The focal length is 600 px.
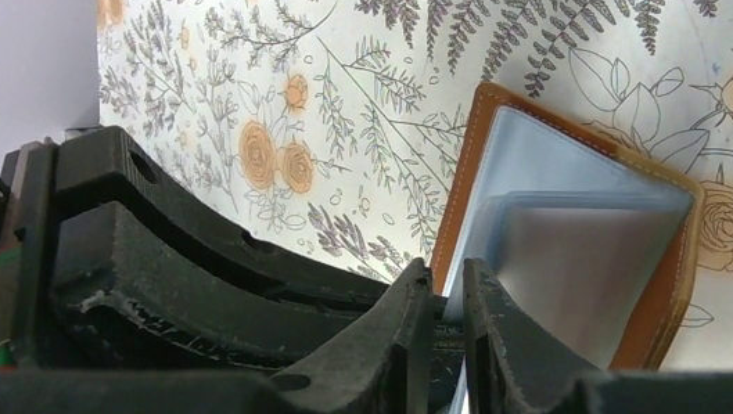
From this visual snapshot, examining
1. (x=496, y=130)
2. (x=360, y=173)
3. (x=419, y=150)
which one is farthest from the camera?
(x=360, y=173)

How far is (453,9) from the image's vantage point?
225 millimetres

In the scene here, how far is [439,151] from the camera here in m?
0.242

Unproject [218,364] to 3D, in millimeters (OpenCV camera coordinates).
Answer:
(-26, 28, 113)

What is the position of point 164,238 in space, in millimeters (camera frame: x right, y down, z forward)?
(-39, 6, 125)

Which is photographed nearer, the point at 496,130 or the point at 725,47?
the point at 725,47

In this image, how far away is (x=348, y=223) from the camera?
0.977 feet

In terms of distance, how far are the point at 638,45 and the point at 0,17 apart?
1.857 feet

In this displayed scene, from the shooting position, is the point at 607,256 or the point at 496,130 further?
the point at 496,130

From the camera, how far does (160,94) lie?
0.445m

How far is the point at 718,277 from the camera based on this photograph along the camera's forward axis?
0.163 m

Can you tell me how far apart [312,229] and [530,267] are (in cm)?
16.4

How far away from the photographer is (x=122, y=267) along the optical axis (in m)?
0.098

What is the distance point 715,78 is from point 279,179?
23.6 centimetres

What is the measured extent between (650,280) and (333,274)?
9.4 cm

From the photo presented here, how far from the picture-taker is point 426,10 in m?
0.236

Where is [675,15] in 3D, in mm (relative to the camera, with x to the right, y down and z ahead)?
(89, -55, 161)

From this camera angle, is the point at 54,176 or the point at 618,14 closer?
the point at 54,176

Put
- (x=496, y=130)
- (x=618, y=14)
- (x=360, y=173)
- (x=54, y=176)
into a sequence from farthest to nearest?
(x=360, y=173) → (x=496, y=130) → (x=618, y=14) → (x=54, y=176)

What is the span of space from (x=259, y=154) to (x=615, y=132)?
0.221m

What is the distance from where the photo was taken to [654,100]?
170mm

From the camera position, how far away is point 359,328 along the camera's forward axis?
10.0 centimetres

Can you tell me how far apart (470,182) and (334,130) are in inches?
3.73
